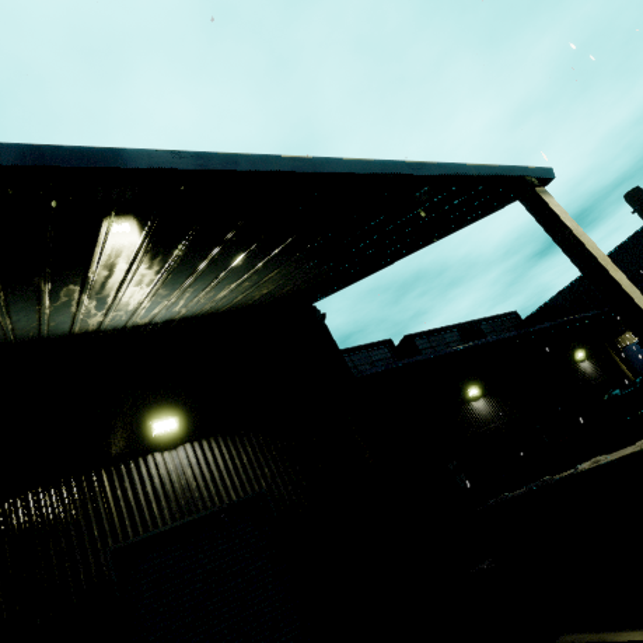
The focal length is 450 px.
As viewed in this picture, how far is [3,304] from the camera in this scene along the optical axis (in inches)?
206

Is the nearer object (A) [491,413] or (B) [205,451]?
(B) [205,451]

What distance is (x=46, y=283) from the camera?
494 centimetres

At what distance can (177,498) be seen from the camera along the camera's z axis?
773cm

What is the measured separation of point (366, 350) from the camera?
24786 millimetres

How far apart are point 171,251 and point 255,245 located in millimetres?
1088

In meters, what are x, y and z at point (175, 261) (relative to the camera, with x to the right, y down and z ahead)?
(-1.79, -0.73, 5.42)

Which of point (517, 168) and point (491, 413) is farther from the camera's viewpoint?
point (491, 413)

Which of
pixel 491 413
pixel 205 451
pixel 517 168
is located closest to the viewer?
pixel 517 168

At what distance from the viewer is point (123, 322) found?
7.93m

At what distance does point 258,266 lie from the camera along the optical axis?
21.9 ft

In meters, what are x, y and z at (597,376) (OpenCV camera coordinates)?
(15.49, 3.19, 26.63)

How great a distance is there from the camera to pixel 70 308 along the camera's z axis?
6.17 m

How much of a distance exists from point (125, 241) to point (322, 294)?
6464 millimetres

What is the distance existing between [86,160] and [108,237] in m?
1.15

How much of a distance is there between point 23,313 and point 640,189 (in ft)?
282

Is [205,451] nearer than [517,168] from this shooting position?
No

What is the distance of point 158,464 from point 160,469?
0.11m

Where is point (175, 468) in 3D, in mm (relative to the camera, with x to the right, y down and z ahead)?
(-2748, 2766, 8032)

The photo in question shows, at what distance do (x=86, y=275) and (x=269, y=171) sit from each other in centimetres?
259

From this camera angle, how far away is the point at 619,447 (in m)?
15.3

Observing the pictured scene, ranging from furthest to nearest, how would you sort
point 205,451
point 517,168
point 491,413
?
point 491,413, point 205,451, point 517,168

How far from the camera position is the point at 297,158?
14.0ft
